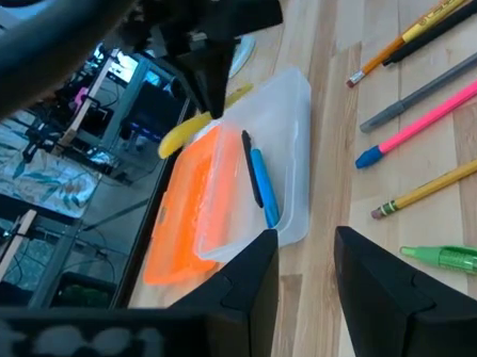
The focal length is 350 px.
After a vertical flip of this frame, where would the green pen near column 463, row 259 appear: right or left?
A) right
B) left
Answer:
A) right
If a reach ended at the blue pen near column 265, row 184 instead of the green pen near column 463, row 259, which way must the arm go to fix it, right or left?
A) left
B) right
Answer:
B) right
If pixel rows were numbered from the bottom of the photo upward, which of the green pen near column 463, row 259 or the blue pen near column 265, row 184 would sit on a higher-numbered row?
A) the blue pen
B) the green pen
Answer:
A) the blue pen
